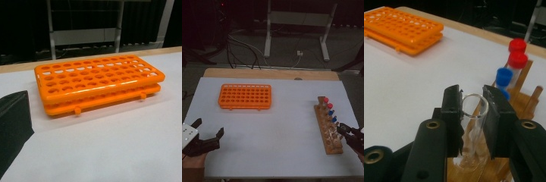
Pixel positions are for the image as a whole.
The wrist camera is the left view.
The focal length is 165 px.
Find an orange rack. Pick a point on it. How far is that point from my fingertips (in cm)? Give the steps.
Where the fingertips would meet: pixel (109, 102), depth ≈ 11.4 cm
Orange rack: pixel (98, 81), depth ≈ 30.3 cm
Forward = object depth - fingertip depth = 30.3 - 11.4 = 18.9 cm
Right of the fingertips ≈ -0.5 cm
Down from the fingertips ≈ -2.6 cm
Distance = √(forward² + right² + down²) = √(18.9² + (-0.5)² + (-2.6)²) = 19.1 cm
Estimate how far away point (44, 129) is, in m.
0.262
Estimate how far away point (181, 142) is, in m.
0.251
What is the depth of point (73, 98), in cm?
27.3
